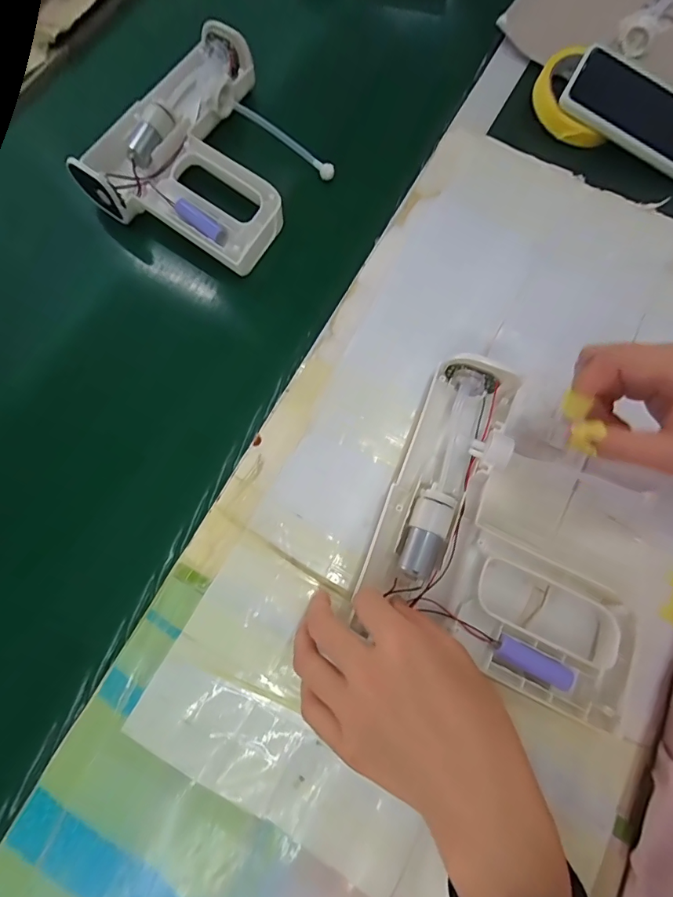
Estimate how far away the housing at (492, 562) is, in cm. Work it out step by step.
Edge pixels: (459, 356), (610, 728)
Real span ≈ 27.9 cm
Apparent span = √((610 − 459)² + (728 − 356)²) = 401 px
Focal length ≈ 440 px
Depth = focal length × real span ÷ apparent span = 440 × 27.9 ÷ 401 = 30.6 cm
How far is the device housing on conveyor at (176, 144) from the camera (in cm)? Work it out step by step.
Edge pixels: (88, 197), (246, 41)
Real span ≈ 21.0 cm
Apparent span = √((246 − 88)² + (197 − 41)²) = 222 px
Depth = focal length × real span ÷ apparent span = 440 × 21.0 ÷ 222 = 41.6 cm
